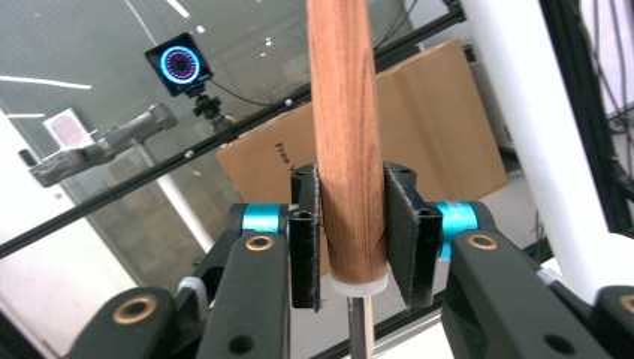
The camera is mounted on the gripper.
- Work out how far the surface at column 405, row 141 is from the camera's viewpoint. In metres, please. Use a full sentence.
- The surface at column 405, row 141 is at a depth of 1.74 m.
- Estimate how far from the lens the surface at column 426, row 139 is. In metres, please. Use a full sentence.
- Along the camera's viewing axis, the surface at column 426, row 139 is 1.75 m out.
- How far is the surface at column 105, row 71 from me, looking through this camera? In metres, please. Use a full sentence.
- Judging by eye, the surface at column 105, row 71 is 2.22 m from the camera.
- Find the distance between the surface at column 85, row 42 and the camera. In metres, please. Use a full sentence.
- The estimated depth of the surface at column 85, row 42 from the camera is 2.16 m.
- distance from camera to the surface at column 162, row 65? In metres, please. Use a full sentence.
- The camera's distance to the surface at column 162, row 65 comes out to 0.84 m.
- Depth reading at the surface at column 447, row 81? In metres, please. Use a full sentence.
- From the lens, the surface at column 447, row 81 is about 1.71 m away.
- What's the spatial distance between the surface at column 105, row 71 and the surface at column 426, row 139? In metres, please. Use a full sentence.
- Taking depth into account, the surface at column 105, row 71 and the surface at column 426, row 139 are 2.17 m apart.
